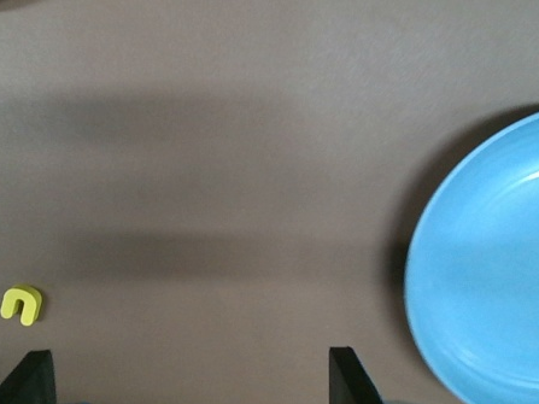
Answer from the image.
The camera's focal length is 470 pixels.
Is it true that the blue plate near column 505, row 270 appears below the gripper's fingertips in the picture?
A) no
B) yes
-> A
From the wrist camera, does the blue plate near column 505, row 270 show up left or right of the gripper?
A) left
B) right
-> B
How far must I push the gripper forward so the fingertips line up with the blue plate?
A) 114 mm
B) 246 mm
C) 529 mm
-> A
